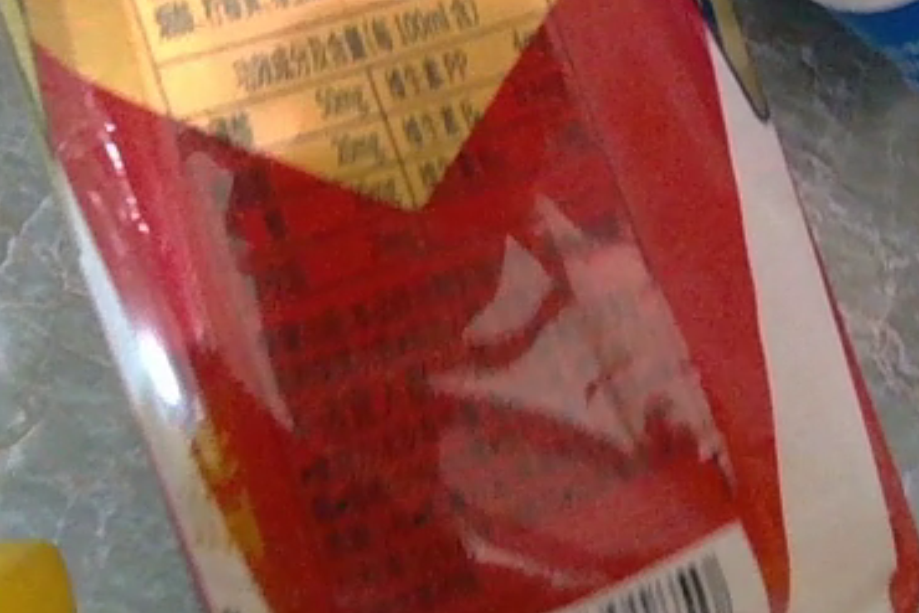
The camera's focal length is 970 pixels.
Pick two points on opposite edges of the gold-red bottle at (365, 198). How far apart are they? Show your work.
Physical size ~ 6.1 cm
Opposite edges: (94, 296), (746, 63)
Size in the image = sqrt((746 - 94)**2 + (296 - 63)**2) = 692 px
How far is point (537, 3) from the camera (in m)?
0.077
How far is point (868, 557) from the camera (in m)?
0.089
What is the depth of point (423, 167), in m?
0.075
